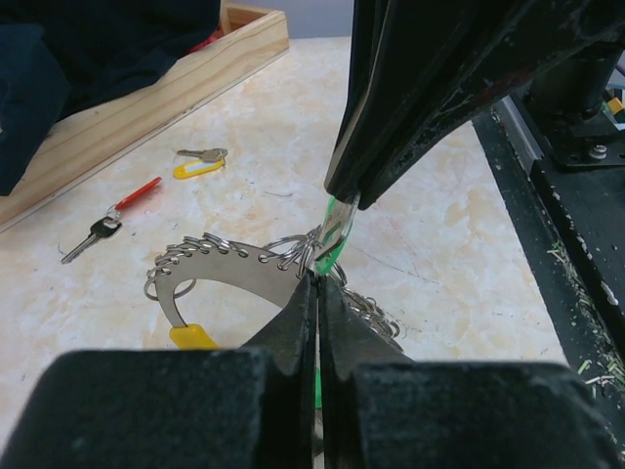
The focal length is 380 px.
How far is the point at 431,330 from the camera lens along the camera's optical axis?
239 millimetres

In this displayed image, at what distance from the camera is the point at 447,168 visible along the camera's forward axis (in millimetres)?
346

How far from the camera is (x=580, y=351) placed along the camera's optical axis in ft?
0.788

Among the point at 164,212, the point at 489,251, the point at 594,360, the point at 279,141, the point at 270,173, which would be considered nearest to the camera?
the point at 594,360

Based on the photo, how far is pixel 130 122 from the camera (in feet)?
1.262

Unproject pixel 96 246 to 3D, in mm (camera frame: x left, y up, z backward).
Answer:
(179, -9, -307)

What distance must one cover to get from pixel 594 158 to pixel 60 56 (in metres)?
0.519

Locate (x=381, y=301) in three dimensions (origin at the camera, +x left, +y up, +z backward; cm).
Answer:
(-4.3, -4.4, -25.6)

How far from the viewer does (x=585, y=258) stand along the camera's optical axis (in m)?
0.271

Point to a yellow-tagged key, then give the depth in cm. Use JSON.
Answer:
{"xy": [198, 168], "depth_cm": 36.8}

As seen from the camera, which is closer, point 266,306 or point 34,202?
point 266,306

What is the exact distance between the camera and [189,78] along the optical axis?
0.422 metres

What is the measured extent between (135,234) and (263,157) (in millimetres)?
138

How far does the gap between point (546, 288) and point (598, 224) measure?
6.8 cm

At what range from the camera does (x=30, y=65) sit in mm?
281

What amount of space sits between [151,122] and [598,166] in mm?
430

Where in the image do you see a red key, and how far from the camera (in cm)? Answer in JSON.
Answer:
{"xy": [137, 193], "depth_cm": 33.0}

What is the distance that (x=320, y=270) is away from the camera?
0.124m

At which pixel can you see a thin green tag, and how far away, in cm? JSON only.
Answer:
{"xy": [333, 242], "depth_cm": 11.7}

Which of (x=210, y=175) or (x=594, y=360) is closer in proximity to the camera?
(x=594, y=360)
